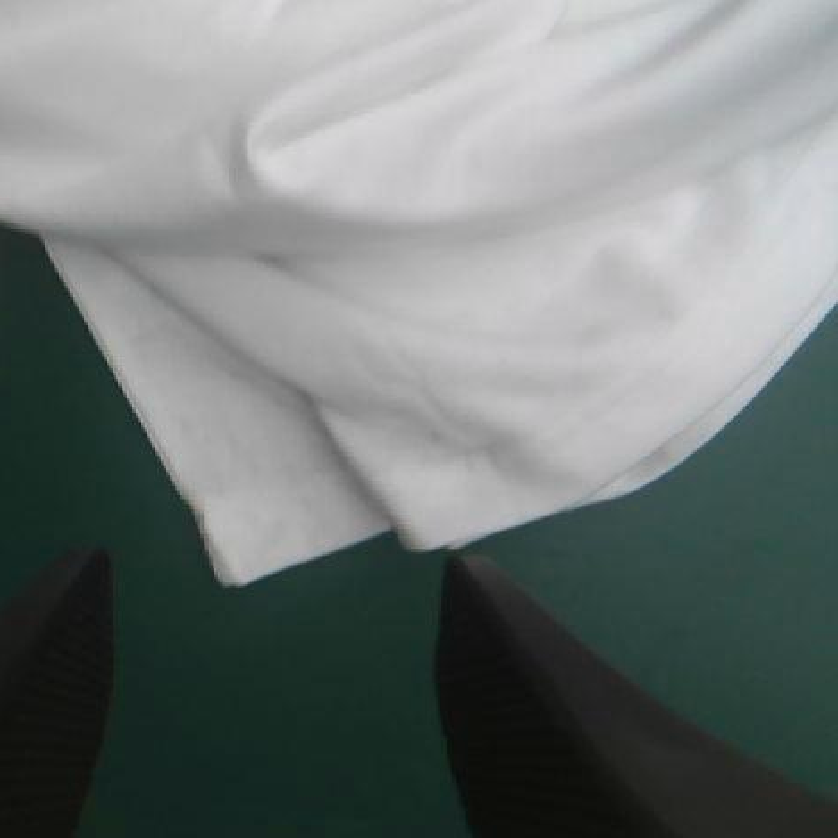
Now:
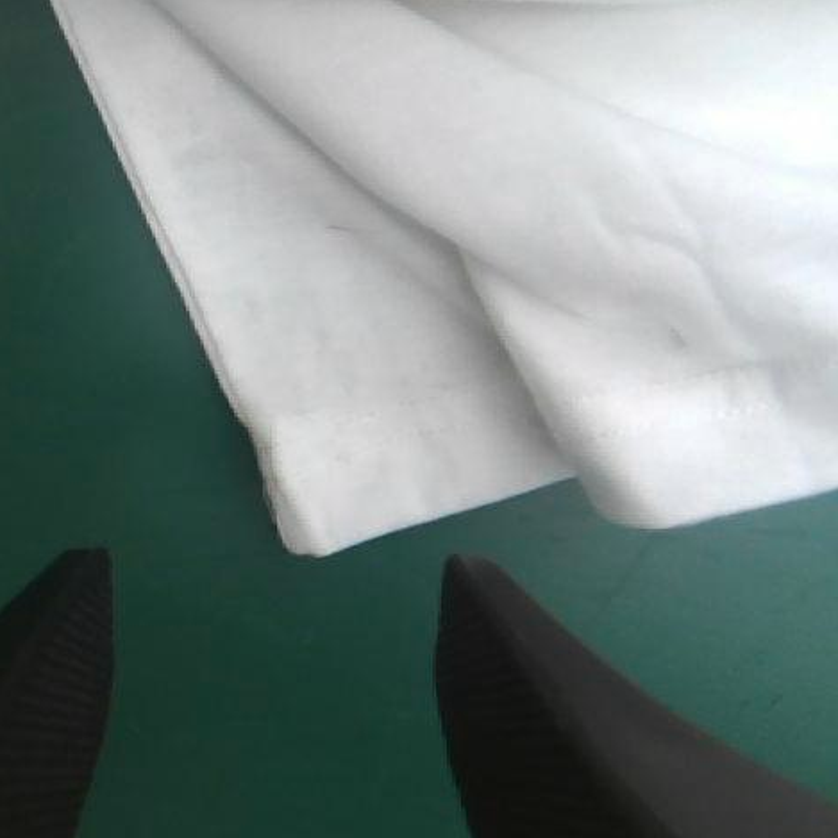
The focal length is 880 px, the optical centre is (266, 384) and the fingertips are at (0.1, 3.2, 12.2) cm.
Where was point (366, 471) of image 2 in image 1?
[268, 527]
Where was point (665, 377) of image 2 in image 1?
[430, 459]
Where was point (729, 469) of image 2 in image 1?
[470, 511]
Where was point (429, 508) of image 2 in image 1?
[311, 549]
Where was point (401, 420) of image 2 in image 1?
[289, 493]
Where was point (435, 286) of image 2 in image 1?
[300, 409]
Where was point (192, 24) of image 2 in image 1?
[132, 265]
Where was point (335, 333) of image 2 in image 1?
[241, 439]
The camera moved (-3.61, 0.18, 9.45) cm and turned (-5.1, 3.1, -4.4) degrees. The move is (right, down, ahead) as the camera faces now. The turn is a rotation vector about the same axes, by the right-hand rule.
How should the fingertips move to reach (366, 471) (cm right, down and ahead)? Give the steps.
Same point in image 1: (268, 527)
Lens distortion: small
Corrected for the turn = (268, 527) rotated by (5.1, -3.1, 4.4) degrees = (213, 446)
Disparity in x = 213 − 366 = -153 px
Pixels from centre = 213 − 266 = -53 px
Depth = (focal length × move right − pixels from centre × move ahead) ÷ disparity = (880 × (-3.61) − (-53) × 9.45) ÷ (-153) = (-3176.8 − (-500.85)) ÷ (-153) = -2675.95 ÷ (-153) = 17.5 cm
Right of the camera = (x − centre x) × depth ÷ focal length = (366 − 266) × 17.5 ÷ 880 = 2.0 cm
Down from the camera = (y − centre y) × depth ÷ focal length = (471 − 384) × 17.5 ÷ 880 = 1.7 cm
From the fingertips = (right, down, depth) − fingertips = (2.0, 1.7, 17.5) − (0.1, 3.2, 12.2) = (1.9, -1.5, 5.3) cm
Would the fingertips close on that exact spot? no
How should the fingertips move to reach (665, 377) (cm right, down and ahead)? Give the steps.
Same point in image 1: (430, 459)
Lens distortion: small
Corrected for the turn = (430, 459) rotated by (5.1, -3.1, 4.4) degrees = (377, 391)
Disparity in x = 377 − 665 = -288 px
Pixels from centre = 377 − 266 = 111 px
Depth = (focal length × move right − pixels from centre × move ahead) ÷ disparity = (880 × (-3.61) − 111 × 9.45) ÷ (-288) = (-3176.8 − 1048.95) ÷ (-288) = -4225.75 ÷ (-288) = 14.7 cm
Right of the camera = (x − centre x) × depth ÷ focal length = (665 − 266) × 14.7 ÷ 880 = 6.7 cm
Down from the camera = (y − centre y) × depth ÷ focal length = (377 − 384) × 14.7 ÷ 880 = -0.1 cm
From the fingertips = (right, down, depth) − fingertips = (6.7, -0.1, 14.7) − (0.1, 3.2, 12.2) = (6.6, -3.3, 2.5) cm
Would the fingertips close on that exact spot? no
